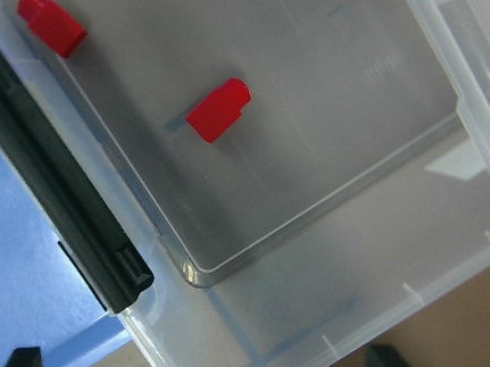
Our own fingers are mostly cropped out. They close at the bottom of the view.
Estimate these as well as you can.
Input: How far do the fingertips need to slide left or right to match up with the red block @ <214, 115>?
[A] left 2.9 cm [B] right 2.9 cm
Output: [B] right 2.9 cm
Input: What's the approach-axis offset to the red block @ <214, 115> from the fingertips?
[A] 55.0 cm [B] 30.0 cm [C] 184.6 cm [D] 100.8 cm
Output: [B] 30.0 cm
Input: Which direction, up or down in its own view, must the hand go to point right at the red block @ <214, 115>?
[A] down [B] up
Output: [B] up
